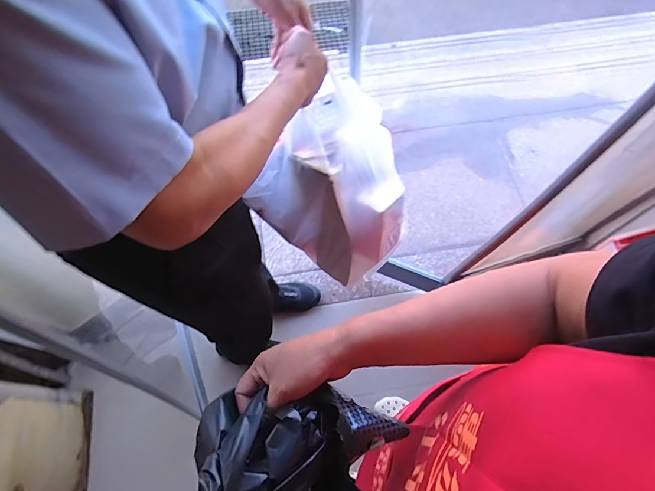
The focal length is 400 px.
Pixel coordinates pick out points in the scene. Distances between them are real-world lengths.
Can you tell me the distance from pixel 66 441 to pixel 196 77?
135.9 cm

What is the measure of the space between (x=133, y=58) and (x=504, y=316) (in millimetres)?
364

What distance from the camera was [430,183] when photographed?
69.10 inches

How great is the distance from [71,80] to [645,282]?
350 mm

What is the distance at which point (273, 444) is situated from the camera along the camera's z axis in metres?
0.359

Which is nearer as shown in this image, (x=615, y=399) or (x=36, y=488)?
(x=615, y=399)

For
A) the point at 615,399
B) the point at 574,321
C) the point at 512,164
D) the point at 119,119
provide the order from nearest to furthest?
the point at 615,399
the point at 119,119
the point at 574,321
the point at 512,164

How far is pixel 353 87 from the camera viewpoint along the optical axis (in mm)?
756

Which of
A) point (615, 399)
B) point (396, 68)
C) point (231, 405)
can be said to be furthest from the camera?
point (396, 68)

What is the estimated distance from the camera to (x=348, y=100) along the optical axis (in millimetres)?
755

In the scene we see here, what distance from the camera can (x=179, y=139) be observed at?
0.304m

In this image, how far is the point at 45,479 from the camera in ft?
3.776

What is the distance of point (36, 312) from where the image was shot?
3.909ft

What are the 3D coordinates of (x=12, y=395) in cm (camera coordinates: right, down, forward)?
(-86.5, 41.2, 109.8)

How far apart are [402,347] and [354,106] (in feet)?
1.698

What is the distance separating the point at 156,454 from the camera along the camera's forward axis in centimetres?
147.2

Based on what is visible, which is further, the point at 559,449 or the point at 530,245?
the point at 530,245

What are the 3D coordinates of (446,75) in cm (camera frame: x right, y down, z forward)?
(69.8, -99.4, 234.1)

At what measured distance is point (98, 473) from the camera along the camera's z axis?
1.328 m

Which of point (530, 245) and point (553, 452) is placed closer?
point (553, 452)

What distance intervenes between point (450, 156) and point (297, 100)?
147.7cm

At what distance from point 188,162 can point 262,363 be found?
215 millimetres

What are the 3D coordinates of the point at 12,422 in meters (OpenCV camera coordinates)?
(-0.850, 0.479, 1.078)
